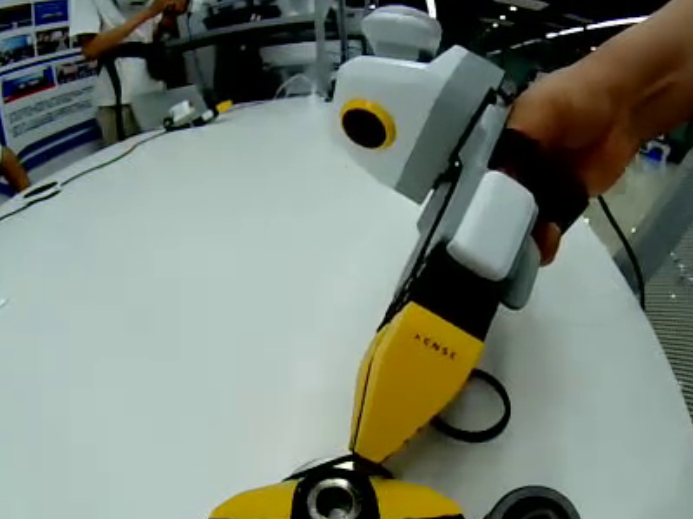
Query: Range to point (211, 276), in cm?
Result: Approx. 26.7 cm.
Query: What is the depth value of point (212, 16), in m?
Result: Approx. 1.965 m.
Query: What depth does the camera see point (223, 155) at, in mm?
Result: Approx. 617 mm.
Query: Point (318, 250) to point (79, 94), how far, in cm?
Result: Approx. 241.7 cm.
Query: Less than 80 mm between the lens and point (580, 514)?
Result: No.
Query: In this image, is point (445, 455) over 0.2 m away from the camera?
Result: No.
